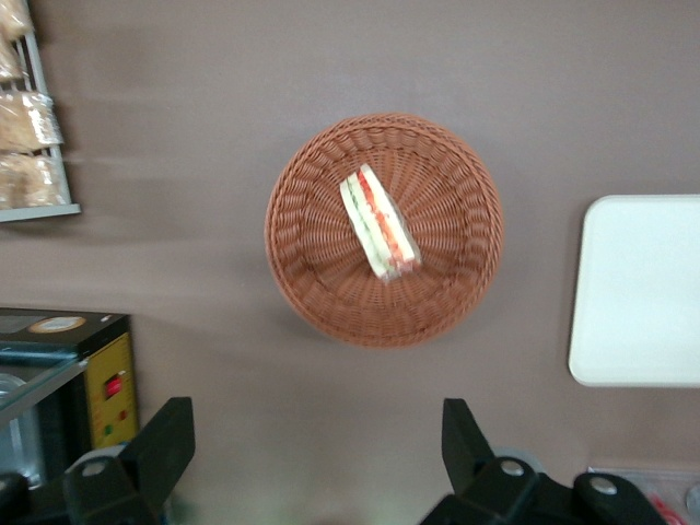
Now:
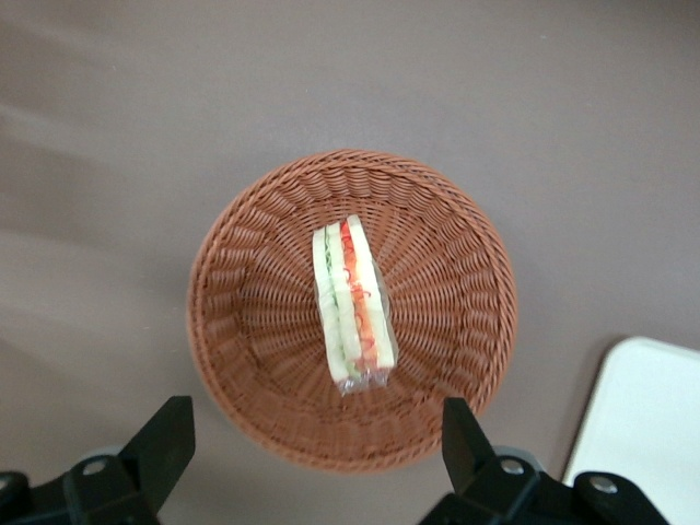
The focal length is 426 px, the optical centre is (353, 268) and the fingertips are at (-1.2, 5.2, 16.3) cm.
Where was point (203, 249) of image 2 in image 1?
[268, 217]
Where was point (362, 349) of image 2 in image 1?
[391, 251]
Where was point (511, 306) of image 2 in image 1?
[494, 198]
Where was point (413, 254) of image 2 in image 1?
[416, 180]
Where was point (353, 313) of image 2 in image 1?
[380, 231]
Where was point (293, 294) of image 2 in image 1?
[337, 233]
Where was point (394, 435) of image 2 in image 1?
[434, 313]
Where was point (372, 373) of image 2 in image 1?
[401, 265]
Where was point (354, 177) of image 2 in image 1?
[357, 137]
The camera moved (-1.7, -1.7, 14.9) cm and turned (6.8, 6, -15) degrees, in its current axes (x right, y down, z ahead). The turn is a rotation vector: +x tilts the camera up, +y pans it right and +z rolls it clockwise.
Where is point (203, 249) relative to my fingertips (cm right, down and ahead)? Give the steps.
Same point in image 1: (268, 217)
Lens distortion: small
Without the rotation = (268, 217) rotated by (-6.8, -6, 15) degrees = (232, 240)
Disparity in x = 232 - 203 = 29 px
Pixels from centre = 232 - 353 = -121 px
Depth = (focal length × move right - pixels from centre × move ahead) / disparity = (426 × (-1.7) - (-121) × 14.9) / 29 = (-724.2 - (-1802.9)) / 29 = 1078.7 / 29 = 37.2 cm
Right of the camera = (x - centre x) × depth / focal length = (203 - 353) × 37.2 / 426 = -13.1 cm
Down from the camera = (y - centre y) × depth / focal length = (249 - 268) × 37.2 / 426 = -1.7 cm
From the fingertips = (right, down, depth) - fingertips = (-13.1, -1.7, 37.2) - (-1.2, 5.2, 16.3) = (-11.9, -6.9, 20.9) cm
Is that point where the fingertips would close? no
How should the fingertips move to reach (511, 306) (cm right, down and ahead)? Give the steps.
Same point in image 1: (494, 198)
Lens distortion: small
Without the rotation = (494, 198) rotated by (-6.8, -6, 15) degrees = (452, 282)
Disparity in x = 452 - 511 = -59 px
Pixels from centre = 452 - 353 = 99 px
Depth = (focal length × move right - pixels from centre × move ahead) / disparity = (426 × (-1.7) - 99 × 14.9) / (-59) = (-724.2 - 1475.1) / (-59) = -2199.3 / (-59) = 37.3 cm
Right of the camera = (x - centre x) × depth / focal length = (511 - 353) × 37.3 / 426 = 13.8 cm
Down from the camera = (y - centre y) × depth / focal length = (306 - 268) × 37.3 / 426 = 3.3 cm
From the fingertips = (right, down, depth) - fingertips = (13.8, 3.3, 37.3) - (-1.2, 5.2, 16.3) = (15.0, -1.9, 21.0) cm
Is that point where the fingertips would close? no
